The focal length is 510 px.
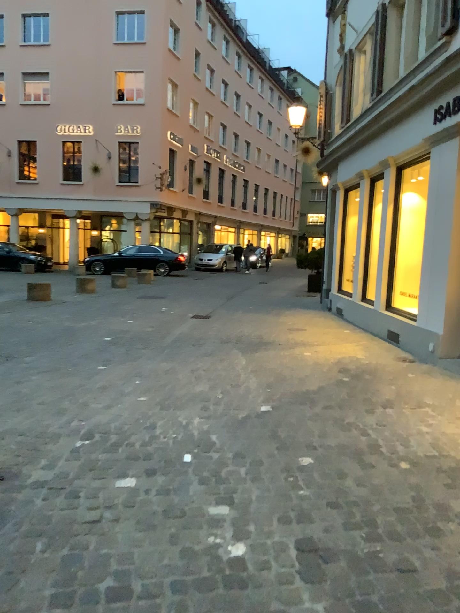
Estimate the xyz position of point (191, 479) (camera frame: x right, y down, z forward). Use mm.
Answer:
(-208, 996, 2814)

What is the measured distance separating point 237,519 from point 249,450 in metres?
0.85

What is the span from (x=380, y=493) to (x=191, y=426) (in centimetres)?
146

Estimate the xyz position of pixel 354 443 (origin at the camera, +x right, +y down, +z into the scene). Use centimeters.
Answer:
(84, 96, 338)

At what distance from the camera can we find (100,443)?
3.29m

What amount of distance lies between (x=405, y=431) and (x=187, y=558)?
82.1 inches

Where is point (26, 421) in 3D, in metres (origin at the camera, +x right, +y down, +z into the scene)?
(-1.46, 0.88, 3.65)

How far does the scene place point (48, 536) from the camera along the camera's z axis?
222 centimetres

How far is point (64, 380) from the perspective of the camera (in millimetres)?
4707

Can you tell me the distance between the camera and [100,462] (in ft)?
9.84

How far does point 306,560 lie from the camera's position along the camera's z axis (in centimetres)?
210

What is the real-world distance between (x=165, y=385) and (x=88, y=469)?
1.81 m

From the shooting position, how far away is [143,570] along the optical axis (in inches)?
79.3

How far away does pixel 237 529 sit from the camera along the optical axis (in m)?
2.32

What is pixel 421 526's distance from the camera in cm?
236

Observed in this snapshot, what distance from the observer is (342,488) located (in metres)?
2.73
